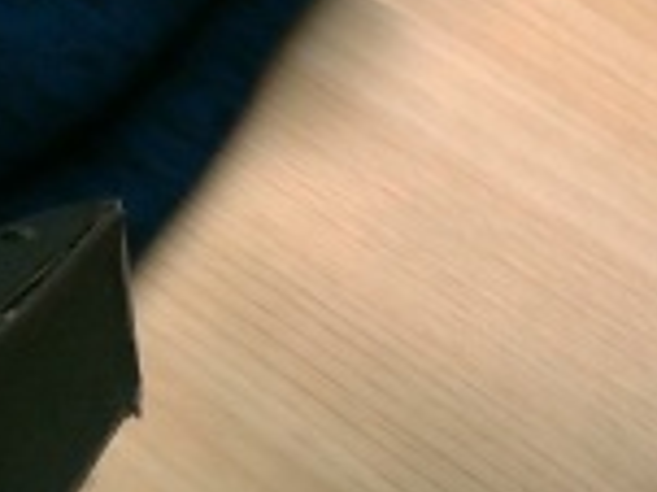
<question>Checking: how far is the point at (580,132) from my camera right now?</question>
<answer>Approximately 154 mm</answer>
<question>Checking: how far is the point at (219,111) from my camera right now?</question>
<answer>Approximately 162 mm</answer>
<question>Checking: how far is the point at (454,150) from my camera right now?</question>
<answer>Approximately 155 mm</answer>
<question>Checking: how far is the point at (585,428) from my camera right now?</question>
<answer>Approximately 134 mm</answer>
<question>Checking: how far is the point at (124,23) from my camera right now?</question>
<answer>Approximately 159 mm</answer>
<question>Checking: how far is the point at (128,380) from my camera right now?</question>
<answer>Approximately 95 mm</answer>
